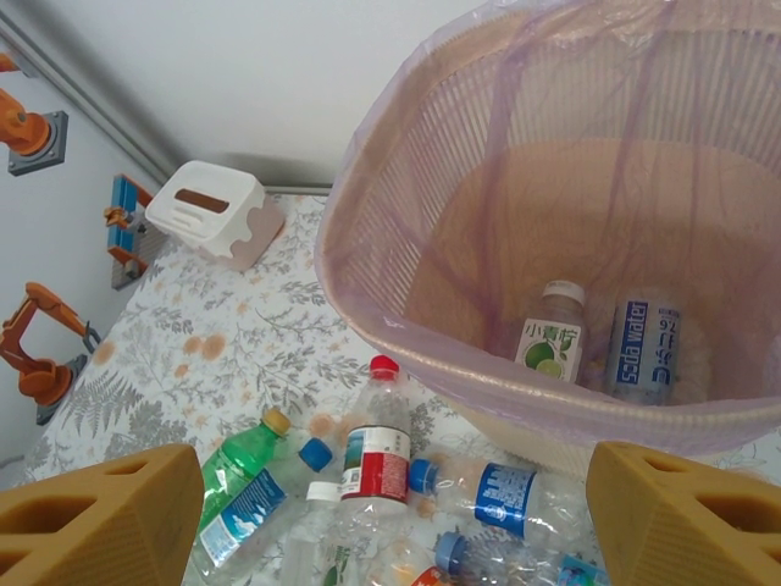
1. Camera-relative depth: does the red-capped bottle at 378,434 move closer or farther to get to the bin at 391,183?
closer
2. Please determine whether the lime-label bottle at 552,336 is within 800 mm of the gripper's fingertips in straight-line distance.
yes
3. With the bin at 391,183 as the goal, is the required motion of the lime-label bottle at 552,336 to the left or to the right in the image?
left
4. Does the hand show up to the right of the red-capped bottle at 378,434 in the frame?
yes
